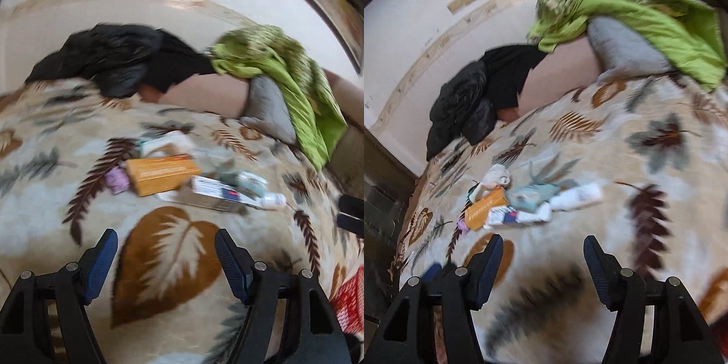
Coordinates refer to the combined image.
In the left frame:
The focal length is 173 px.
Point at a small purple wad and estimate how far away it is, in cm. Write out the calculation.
Location: (117, 180)
Edge pixels: (110, 170), (124, 191)
Apparent size = sqrt((124 - 110)^2 + (191 - 170)^2) = 25 px
Actual size: about 3.2 cm
Distance = focal length * actual size / apparent size = 173 * 3.2 / 25 = 22.1 cm
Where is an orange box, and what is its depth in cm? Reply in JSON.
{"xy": [163, 174], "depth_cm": 23.0}
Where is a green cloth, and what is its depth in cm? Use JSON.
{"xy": [292, 73], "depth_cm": 53.8}
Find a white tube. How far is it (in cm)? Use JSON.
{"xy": [274, 200], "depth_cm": 25.7}
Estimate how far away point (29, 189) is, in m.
0.174
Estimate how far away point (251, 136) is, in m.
0.532
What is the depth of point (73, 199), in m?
0.192
